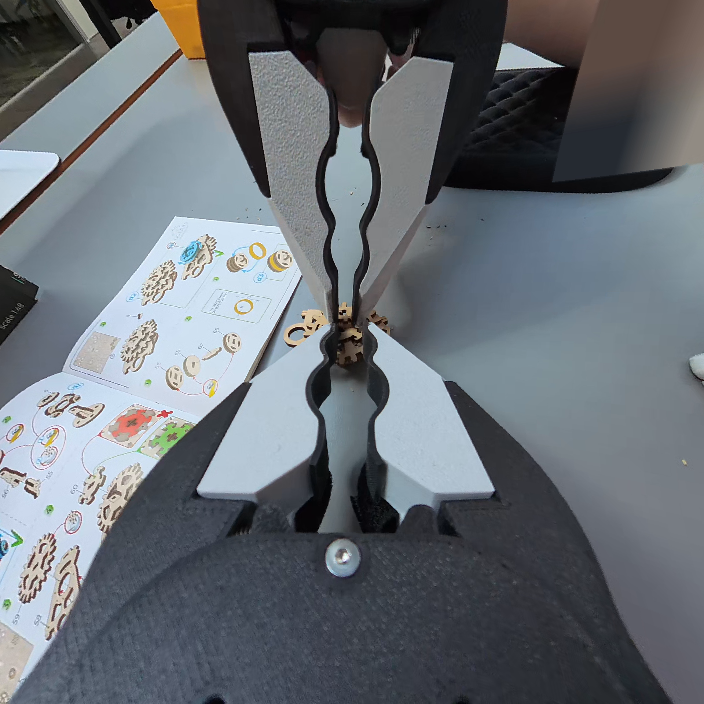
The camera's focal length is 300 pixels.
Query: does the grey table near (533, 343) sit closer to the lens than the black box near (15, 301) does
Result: Yes.
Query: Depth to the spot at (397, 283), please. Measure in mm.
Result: 195 mm.
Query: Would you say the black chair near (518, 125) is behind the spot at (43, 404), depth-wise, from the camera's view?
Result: Yes.
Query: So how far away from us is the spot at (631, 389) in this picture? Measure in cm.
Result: 14.4 cm.
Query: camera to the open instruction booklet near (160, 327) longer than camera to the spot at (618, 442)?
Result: Yes.
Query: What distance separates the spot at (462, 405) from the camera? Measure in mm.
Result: 86 mm.
